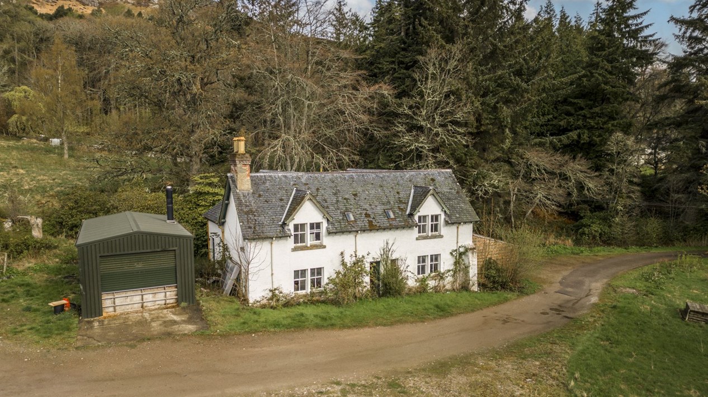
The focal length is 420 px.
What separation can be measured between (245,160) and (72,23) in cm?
6315

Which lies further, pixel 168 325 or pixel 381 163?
pixel 381 163

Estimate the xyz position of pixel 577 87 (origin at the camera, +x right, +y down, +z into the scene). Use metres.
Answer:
(21.77, -10.76, 40.88)

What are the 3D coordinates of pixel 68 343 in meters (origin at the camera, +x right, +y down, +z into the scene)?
(-9.53, 4.83, 14.03)

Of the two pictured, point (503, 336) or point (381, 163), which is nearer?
point (503, 336)

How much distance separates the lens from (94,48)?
55625 mm

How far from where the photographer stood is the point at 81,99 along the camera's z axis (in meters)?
46.1

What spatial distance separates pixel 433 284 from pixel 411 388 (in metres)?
10.7

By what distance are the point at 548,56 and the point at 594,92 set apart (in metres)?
8.64

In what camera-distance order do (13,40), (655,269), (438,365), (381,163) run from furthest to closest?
(13,40) > (381,163) > (655,269) > (438,365)

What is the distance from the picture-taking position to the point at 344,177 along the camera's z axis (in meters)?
23.3

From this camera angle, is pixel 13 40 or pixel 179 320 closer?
pixel 179 320

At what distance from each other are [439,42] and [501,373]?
86.0 ft

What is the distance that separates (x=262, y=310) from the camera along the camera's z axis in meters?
18.3

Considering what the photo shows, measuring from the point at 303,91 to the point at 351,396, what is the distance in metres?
23.4

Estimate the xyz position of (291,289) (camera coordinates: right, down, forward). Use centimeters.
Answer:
(-294, 431, 1986)

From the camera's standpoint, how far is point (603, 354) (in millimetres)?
16344

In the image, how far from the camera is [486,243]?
26016 millimetres

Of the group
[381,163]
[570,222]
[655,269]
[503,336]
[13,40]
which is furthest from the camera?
[13,40]

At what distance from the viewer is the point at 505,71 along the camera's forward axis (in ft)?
109

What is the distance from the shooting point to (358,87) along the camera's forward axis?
32938mm

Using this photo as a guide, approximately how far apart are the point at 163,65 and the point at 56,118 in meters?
22.2

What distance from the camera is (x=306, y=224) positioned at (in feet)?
66.5
